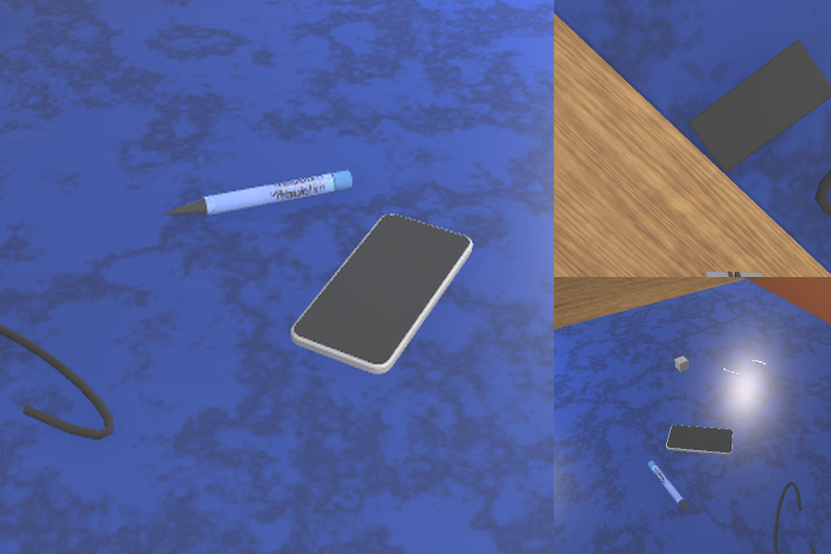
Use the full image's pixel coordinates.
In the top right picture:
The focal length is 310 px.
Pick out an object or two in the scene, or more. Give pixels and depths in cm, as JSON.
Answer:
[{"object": "box", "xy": [762, 107], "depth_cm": 15.5}]

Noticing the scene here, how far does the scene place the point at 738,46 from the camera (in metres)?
0.174

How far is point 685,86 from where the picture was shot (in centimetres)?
17.4

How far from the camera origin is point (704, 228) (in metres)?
0.809

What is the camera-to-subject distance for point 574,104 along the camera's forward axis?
2.589 feet

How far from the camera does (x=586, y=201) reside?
0.800m

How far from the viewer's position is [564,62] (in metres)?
0.784

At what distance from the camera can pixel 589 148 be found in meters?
0.794

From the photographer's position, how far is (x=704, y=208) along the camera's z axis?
80.7cm
